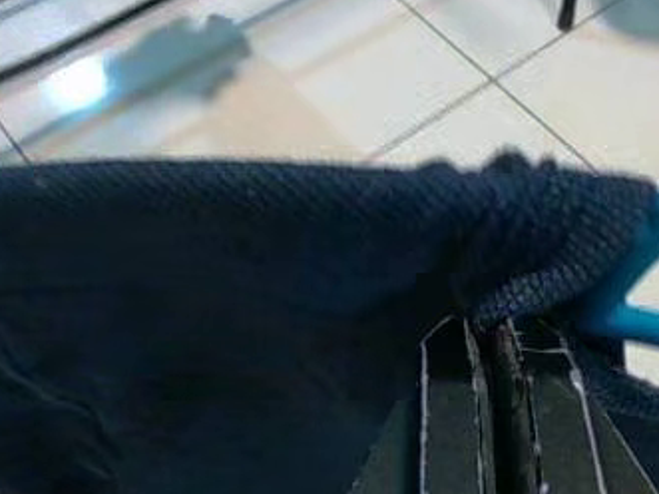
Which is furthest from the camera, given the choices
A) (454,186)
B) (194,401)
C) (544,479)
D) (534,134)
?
(534,134)

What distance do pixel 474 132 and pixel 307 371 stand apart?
905mm

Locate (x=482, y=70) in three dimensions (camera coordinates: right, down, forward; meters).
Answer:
(0.204, -0.234, 1.038)

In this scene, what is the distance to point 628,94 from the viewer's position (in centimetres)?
103.0

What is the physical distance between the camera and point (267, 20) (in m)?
1.08

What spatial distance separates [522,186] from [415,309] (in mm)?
21

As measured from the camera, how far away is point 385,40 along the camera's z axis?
105.8 centimetres

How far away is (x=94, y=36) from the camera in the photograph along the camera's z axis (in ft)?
3.44

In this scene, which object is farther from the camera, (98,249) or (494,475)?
(98,249)

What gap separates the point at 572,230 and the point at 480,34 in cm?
103.7

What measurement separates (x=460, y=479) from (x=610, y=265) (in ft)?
0.11

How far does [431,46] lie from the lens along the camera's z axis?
41.58 inches

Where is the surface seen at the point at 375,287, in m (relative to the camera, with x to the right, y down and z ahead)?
(0.006, 0.005, 0.100)

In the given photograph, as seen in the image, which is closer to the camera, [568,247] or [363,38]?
[568,247]

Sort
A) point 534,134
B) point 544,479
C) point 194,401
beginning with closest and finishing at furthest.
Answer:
point 544,479 < point 194,401 < point 534,134

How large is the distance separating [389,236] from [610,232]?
0.083 ft

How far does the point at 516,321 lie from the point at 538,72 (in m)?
1.01

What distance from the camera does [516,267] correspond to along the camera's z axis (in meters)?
0.09

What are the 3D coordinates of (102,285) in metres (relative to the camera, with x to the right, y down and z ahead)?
(-0.031, 0.005, 0.115)

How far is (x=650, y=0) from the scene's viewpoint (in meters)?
1.11

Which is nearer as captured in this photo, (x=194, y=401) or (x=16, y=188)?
(x=16, y=188)

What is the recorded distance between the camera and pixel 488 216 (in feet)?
0.29

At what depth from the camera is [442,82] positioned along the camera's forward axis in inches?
40.45
